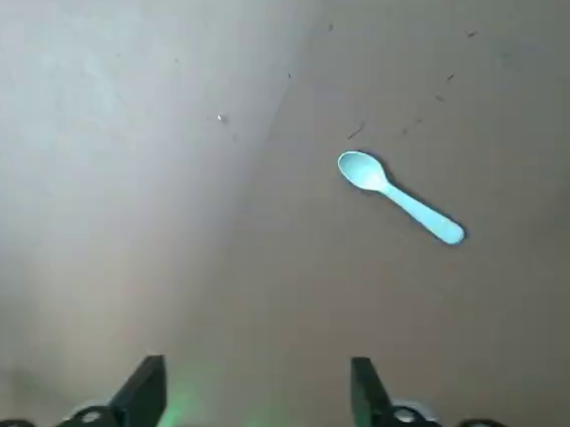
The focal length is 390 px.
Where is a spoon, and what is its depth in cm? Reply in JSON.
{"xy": [362, 169], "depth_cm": 40.7}
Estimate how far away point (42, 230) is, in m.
0.52
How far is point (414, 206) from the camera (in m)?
0.41
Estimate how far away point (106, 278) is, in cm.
53.1
